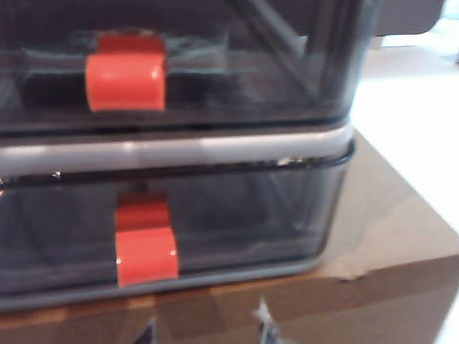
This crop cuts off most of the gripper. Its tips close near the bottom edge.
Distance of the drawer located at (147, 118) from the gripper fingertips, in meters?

about 0.059 meters

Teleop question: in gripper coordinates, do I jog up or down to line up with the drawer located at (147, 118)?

up

